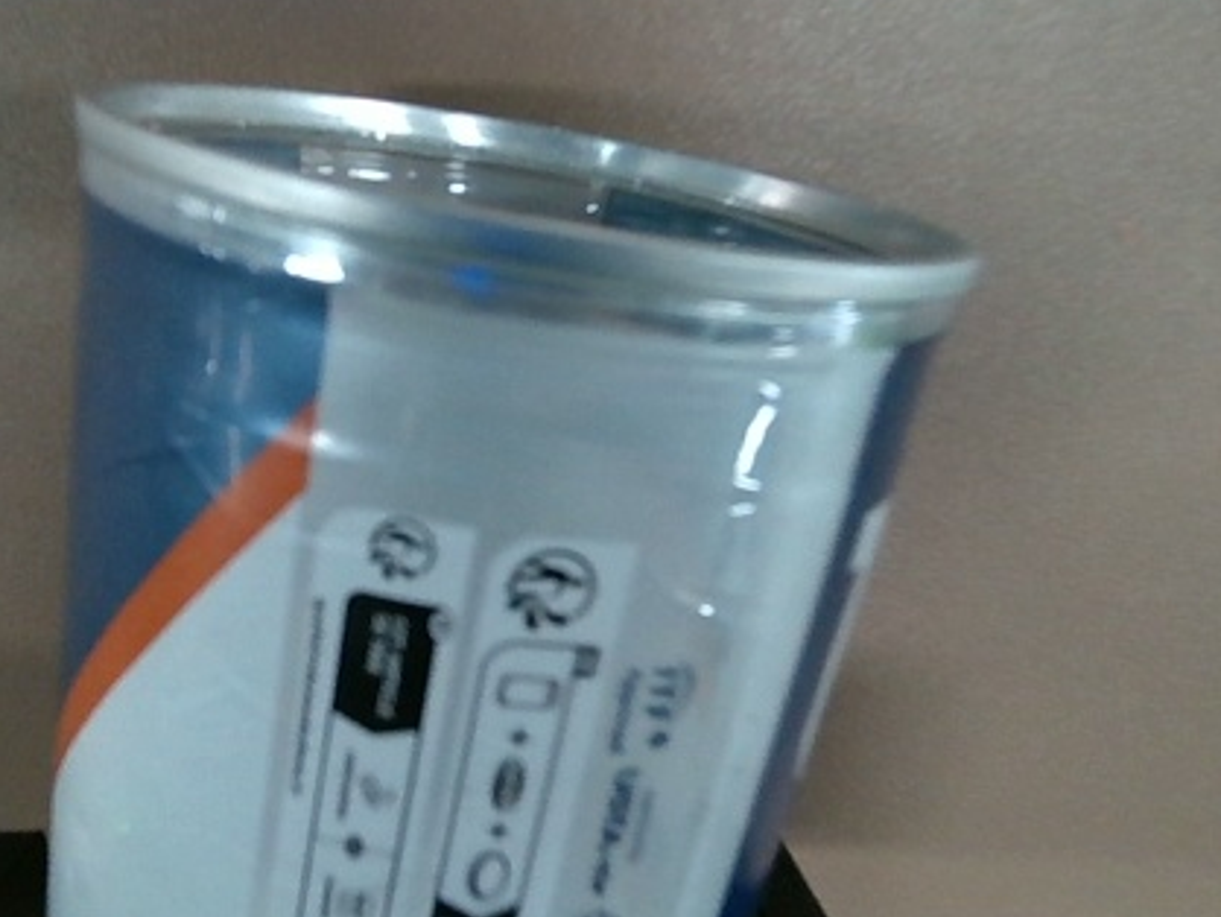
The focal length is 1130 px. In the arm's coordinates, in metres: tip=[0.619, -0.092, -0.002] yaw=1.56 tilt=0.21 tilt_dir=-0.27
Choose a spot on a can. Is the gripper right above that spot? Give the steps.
Can: at (483, 693)
Going straight down, the gripper lands at: (385, 845)
Gap right in the image ≈ 0.015 m
Gap up in the image ≈ 0.062 m
Image right, in the arm's axes = (cos(yaw), sin(yaw)) = (cos(1.56), sin(1.56)) = (0.011, 1.000)
Image up, in the arm's axes = (-sin(yaw), cos(yaw)) = (-1.000, 0.011)
Move = gap right × image right + gap up × image up = 0.015 × (0.011, 1.000) + 0.062 × (-1.000, 0.011) = (-0.062, 0.016) m
Goal = tip + move = (0.619, -0.092) + (-0.062, 0.016) = (0.557, -0.076) m
Length of the move = √((-0.062)² + 0.016²) = 0.064 m
Lined up (within 0.02 m)? 0.064 ≥ 0.02, so no
